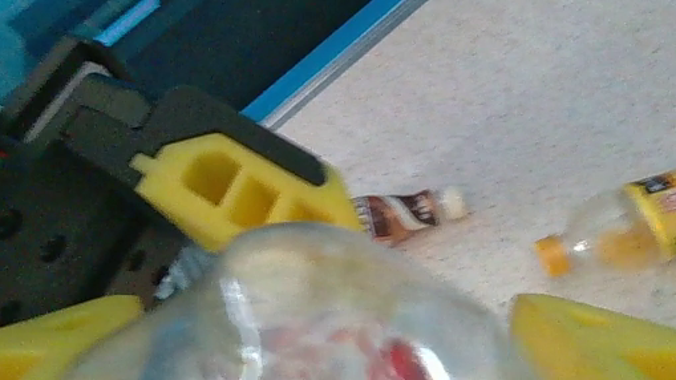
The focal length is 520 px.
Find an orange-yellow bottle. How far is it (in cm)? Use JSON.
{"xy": [632, 227], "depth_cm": 37.9}
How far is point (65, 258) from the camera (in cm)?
12.2
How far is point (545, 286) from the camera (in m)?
0.433
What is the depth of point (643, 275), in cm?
40.5
